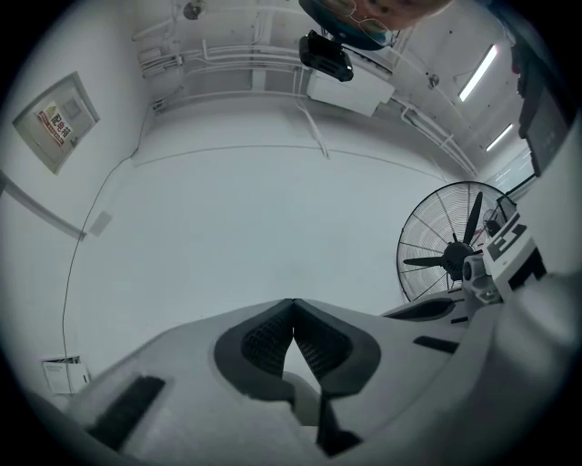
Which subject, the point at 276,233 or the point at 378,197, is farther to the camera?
the point at 378,197

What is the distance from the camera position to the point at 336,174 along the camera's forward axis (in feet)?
3.316

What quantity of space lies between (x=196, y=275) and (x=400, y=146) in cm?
291.0

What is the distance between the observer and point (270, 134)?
107.5 centimetres

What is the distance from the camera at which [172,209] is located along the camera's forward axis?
2.181 ft

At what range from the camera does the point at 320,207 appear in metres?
0.852

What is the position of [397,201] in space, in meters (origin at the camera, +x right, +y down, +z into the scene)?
(0.969, -0.278, 1.057)

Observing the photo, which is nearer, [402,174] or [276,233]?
[276,233]

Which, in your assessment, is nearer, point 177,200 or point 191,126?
point 177,200

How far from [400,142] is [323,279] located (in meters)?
2.701

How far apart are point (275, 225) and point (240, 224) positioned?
0.633ft

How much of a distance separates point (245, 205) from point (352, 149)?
1215 millimetres

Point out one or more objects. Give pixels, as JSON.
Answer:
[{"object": "large standing fan", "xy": [450, 258]}]

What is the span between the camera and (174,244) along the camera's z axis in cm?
59.9

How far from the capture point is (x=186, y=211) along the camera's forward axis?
26.75 inches

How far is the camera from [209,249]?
0.631 meters

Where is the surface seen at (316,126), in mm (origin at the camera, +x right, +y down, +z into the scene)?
(274, -1148, 1272)

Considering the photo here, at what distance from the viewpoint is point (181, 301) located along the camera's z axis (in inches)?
19.92
